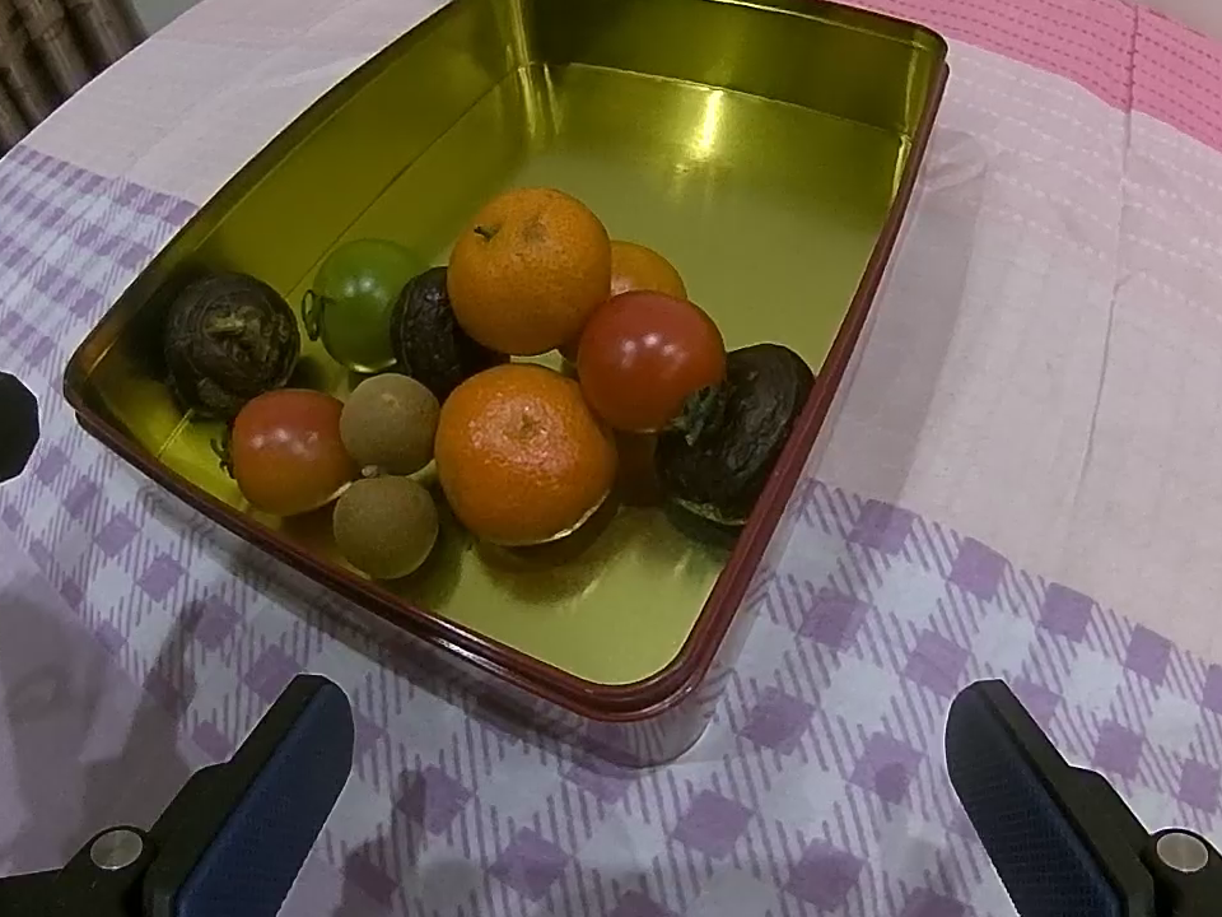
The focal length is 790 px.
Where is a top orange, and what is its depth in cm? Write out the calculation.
Position in the image: (526, 278)
Endpoints: (475, 339), (582, 203)
Size in the image = sqrt((582 - 475)**2 + (339 - 203)**2) = 173 px
Actual size ~ 3.8 cm
Depth = focal length * actual size / size in the image = 790 * 3.8 / 173 = 17.4 cm
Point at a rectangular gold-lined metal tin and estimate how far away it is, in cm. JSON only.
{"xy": [745, 134], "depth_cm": 26.6}
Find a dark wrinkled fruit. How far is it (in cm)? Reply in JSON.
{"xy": [229, 335], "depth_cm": 18.9}
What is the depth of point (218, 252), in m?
0.201
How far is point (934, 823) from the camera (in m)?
0.143
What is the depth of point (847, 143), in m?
0.261
